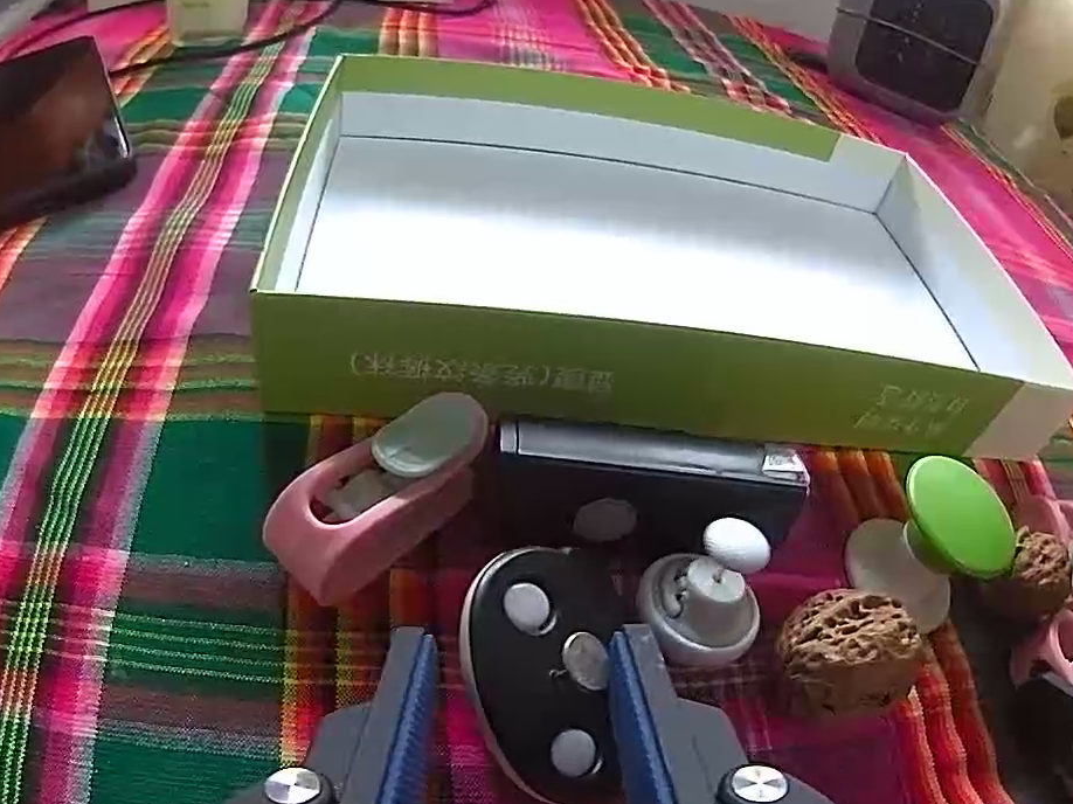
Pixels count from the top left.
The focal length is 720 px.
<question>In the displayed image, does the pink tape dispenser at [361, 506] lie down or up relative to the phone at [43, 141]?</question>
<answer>Down.</answer>
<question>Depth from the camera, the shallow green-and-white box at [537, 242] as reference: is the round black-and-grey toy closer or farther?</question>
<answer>Closer.</answer>
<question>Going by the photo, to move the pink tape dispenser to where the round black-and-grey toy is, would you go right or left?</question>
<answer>Right.</answer>
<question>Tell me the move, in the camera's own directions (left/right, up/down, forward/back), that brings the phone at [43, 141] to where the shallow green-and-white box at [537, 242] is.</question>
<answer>19.0cm to the right / 5.4cm down / 0.9cm forward.</answer>
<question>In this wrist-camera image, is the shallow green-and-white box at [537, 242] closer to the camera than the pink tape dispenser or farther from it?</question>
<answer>Farther.</answer>
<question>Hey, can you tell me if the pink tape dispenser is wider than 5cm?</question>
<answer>Nope.</answer>
